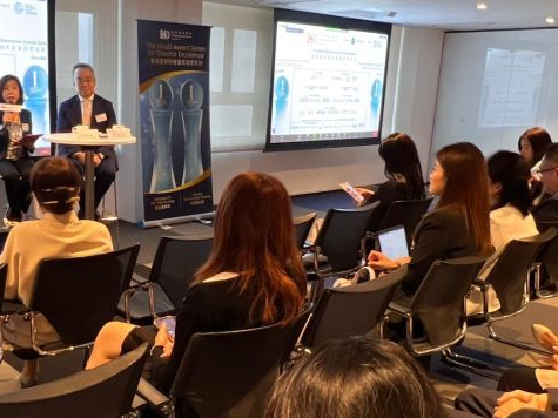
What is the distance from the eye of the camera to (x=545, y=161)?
4.42 metres

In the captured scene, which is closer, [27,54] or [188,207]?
[27,54]

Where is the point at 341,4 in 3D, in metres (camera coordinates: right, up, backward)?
(0.67, 2.34, -7.69)

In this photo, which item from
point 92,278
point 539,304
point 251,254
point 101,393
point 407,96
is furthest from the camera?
point 407,96

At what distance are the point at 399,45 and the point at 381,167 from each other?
1.99m

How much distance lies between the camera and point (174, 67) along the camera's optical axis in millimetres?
6773

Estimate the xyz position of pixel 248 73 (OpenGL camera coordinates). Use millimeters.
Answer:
(-424, 1727, -8328)

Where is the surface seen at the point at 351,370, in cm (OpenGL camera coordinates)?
(9, -21, -83)

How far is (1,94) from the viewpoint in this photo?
17.4 ft

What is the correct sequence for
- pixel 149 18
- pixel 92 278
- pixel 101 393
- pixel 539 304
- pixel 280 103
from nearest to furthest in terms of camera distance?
1. pixel 101 393
2. pixel 92 278
3. pixel 539 304
4. pixel 149 18
5. pixel 280 103

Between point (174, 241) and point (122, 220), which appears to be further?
point (122, 220)

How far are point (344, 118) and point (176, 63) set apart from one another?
3.47 m

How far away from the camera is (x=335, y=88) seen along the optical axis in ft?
30.6

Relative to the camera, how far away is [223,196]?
213 centimetres

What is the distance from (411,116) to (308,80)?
115 inches

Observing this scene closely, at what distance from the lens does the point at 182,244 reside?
10.0ft

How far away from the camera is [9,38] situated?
18.5ft

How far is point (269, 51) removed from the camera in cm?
844

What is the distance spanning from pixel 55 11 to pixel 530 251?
4808 mm

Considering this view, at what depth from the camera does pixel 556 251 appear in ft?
12.9

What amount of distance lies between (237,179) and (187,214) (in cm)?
504

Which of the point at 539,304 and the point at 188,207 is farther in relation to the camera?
the point at 188,207

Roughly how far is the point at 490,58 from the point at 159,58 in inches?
244
